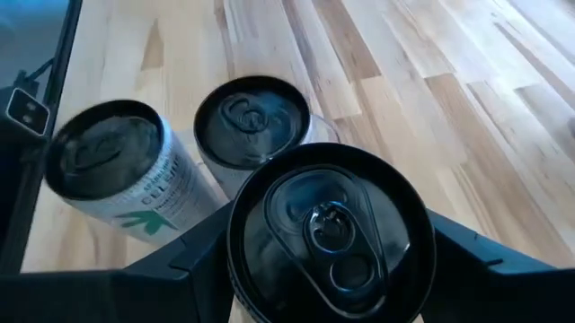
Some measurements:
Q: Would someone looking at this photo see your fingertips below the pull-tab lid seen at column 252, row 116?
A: yes
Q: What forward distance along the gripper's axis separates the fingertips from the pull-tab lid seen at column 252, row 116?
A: 3.8 centimetres
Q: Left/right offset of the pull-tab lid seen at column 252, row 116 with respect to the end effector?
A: left by 2.9 centimetres
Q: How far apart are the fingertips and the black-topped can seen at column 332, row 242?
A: 3.2 centimetres
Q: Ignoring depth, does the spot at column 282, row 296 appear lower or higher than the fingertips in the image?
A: lower
